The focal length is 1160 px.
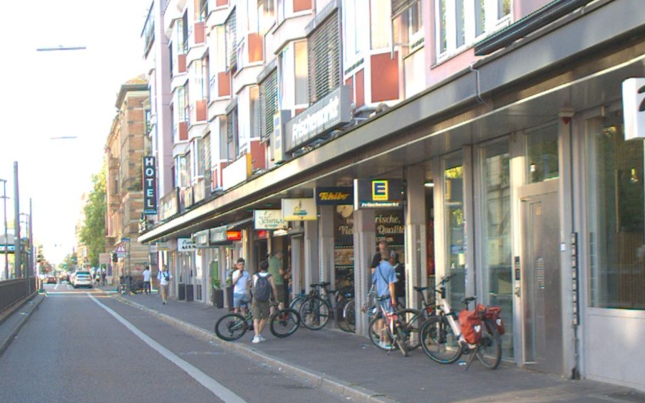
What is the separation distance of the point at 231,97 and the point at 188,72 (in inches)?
529

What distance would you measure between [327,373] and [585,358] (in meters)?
4.15

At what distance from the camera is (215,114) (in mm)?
40793

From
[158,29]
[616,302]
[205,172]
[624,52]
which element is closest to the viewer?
[624,52]

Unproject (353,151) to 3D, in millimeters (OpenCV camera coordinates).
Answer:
(513, -784, 19406)

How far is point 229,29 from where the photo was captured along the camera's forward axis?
3993 centimetres

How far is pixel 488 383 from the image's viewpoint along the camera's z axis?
45.4ft

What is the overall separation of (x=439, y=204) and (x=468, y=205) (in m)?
1.64

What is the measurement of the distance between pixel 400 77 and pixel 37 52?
2142 cm

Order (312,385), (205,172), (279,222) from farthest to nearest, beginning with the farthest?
(205,172), (279,222), (312,385)

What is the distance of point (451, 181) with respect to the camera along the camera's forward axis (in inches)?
802

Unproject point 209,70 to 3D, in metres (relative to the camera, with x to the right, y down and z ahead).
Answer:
(-4.13, -4.55, 42.48)

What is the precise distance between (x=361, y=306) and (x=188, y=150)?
29630 mm

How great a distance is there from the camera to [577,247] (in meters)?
13.6

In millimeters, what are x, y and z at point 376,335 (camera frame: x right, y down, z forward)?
(902, 2134, 19214)

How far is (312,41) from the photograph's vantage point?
2667 cm

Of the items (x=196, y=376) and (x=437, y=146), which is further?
(x=437, y=146)

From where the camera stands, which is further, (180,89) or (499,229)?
(180,89)

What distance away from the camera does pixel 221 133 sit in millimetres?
41152

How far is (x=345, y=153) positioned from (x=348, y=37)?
356 centimetres

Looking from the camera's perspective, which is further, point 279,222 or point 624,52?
point 279,222

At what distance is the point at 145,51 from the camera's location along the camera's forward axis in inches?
2759

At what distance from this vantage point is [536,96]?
1240 centimetres
